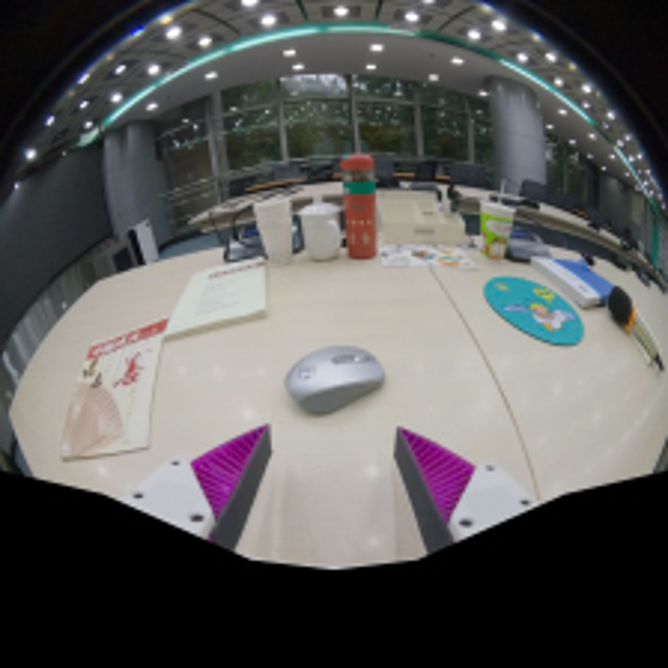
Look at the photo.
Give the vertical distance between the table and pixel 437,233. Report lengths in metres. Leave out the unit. 0.030
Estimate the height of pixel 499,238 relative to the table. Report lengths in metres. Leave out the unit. 0.064
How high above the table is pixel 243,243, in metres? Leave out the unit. 0.037
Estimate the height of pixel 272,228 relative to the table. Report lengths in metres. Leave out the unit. 0.088
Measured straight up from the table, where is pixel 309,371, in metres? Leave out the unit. 0.033
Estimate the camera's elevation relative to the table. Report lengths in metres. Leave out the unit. 0.209
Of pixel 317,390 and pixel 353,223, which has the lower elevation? pixel 317,390
